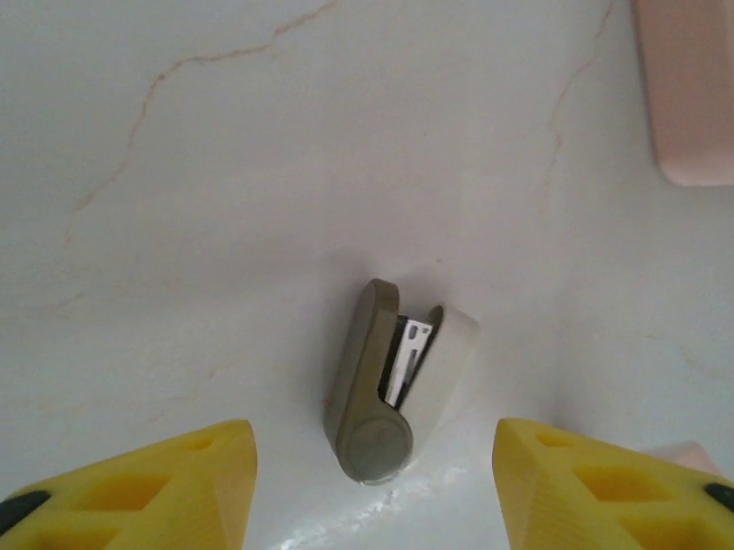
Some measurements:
Q1. the camera and the olive-and-white stapler located at x=390, y=379 more than 20 cm apart?
A1. no

Q2. What's the camera depth reading for the spot at x=250, y=353?
A2. 16.3 cm

Q3. How far back from the lens is the spot at x=389, y=323?
A3. 14.7 cm

Q4. The spot at x=699, y=382 is less than 50 cm from camera, true?
A4. yes

Q5. Please report the distance between the lens and the spot at x=381, y=398.
A5. 14.9 cm

